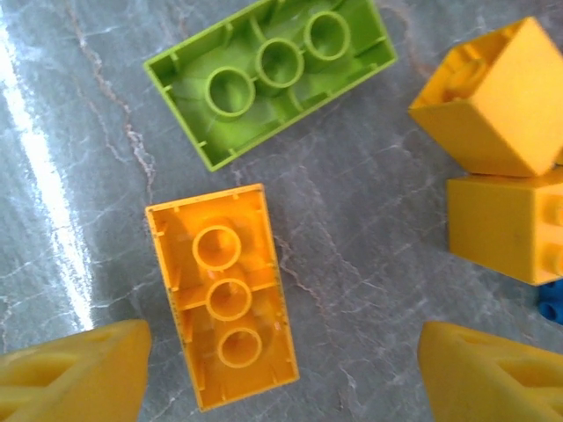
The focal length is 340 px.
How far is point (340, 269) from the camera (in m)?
0.132
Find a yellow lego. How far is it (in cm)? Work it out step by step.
Pixel: (505, 219)
Opposite edges: (505, 178), (505, 273)
Apparent span = 273 - 178 = 95 px
Actual span ≈ 3.3 cm
Distance from the camera = focal length × actual span / apparent span = 340 × 3.3 / 95 = 11.8 cm
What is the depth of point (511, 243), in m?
0.114
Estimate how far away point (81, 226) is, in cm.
10.6
